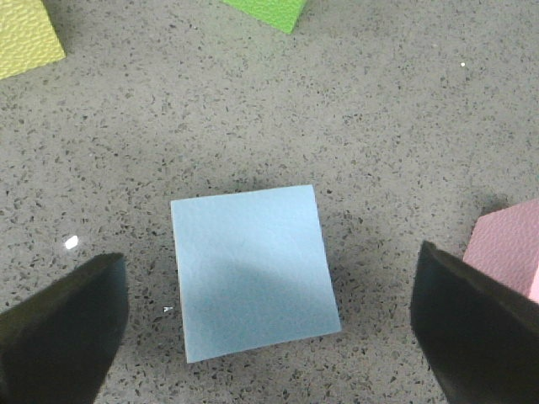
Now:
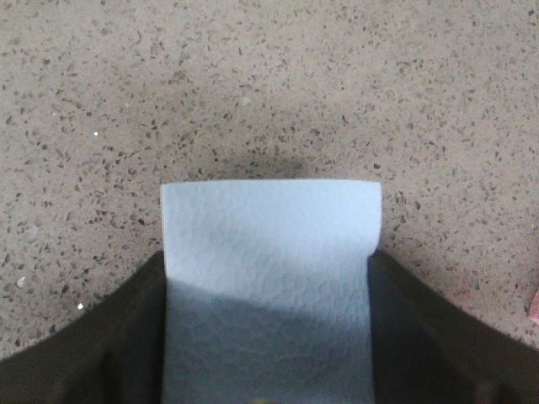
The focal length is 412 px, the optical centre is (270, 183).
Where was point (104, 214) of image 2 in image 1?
[127, 227]
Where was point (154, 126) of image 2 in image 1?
[164, 163]
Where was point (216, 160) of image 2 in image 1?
[209, 187]
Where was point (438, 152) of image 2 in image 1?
[374, 181]
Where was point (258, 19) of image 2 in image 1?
[240, 86]
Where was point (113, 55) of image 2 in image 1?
[134, 112]
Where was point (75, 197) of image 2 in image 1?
[105, 215]
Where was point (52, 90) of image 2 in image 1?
[89, 137]
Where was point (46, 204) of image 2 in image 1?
[84, 220]
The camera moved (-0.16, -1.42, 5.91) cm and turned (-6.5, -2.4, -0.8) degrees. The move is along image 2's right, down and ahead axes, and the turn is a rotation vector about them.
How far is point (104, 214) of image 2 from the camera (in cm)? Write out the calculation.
Match in image 1: (127, 227)
Lens distortion: small
Without the rotation = (127, 227) rotated by (6.5, 2.4, 0.8) degrees = (147, 178)
Parallax in x = 147 - 104 = 43 px
Pixels from centre = 147 - 270 = -123 px
Depth = (focal length × move right - pixels from centre × move ahead) / parallax = (412 × (-0.16) - (-123) × 5.91) / 43 = (-65.92 - (-726.93)) / 43 = 661.01 / 43 = 15.4 cm
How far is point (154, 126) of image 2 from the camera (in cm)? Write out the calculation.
Match in image 1: (164, 163)
Lens distortion: small
Without the rotation = (164, 163) rotated by (6.5, 2.4, 0.8) degrees = (182, 115)
Parallax in x = 182 - 154 = 28 px
Pixels from centre = 182 - 270 = -88 px
Depth = (focal length × move right - pixels from centre × move ahead) / parallax = (412 × (-0.16) - (-88) × 5.91) / 28 = (-65.92 - (-520.08)) / 28 = 454.16 / 28 = 16.2 cm
